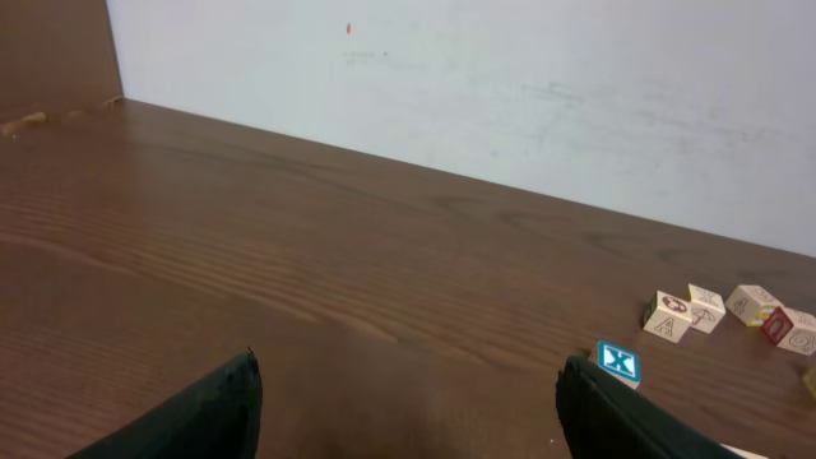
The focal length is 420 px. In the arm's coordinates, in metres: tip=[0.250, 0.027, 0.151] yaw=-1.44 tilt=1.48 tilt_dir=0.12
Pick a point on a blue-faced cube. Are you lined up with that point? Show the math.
Blue-faced cube: at (619, 361)
Where the gripper would land if it went straight down: below the image
Error right in the image ≈ 0.179 m
Error up in the image ≈ 0.145 m
Image right, in the arm's axes = (cos(yaw), sin(yaw)) = (cos(-1.44), sin(-1.44)) = (0.130, -0.991)
Image up, in the arm's axes = (-sin(yaw), cos(yaw)) = (0.991, 0.130)
Move = error right × image right + error up × image up = 0.179 × (0.130, -0.991) + 0.145 × (0.991, 0.130) = (0.167, -0.159) m
Goal = tip + move = (0.250, 0.027) + (0.167, -0.159) = (0.417, -0.132) m
Length of the move = √(0.167² + (-0.159)²) = 0.231 m
Lined up (within 0.02 m)? 0.231 ≥ 0.02, so no
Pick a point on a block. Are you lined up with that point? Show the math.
Block: at (667, 316)
Where the gripper would land if it went straight down: below the image
Error right in the image ≈ 0.259 m
Error up in the image ≈ 0.212 m
Image right, in the arm's axes = (cos(yaw), sin(yaw)) = (cos(-1.44), sin(-1.44)) = (0.130, -0.991)
Image up, in the arm's axes = (-sin(yaw), cos(yaw)) = (0.991, 0.130)
Move = error right × image right + error up × image up = 0.259 × (0.130, -0.991) + 0.212 × (0.991, 0.130) = (0.244, -0.229) m
Goal = tip + move = (0.250, 0.027) + (0.244, -0.229) = (0.494, -0.202) m
Length of the move = √(0.244² + (-0.229)²) = 0.335 m
Lined up (within 0.02 m)? 0.335 ≥ 0.02, so no
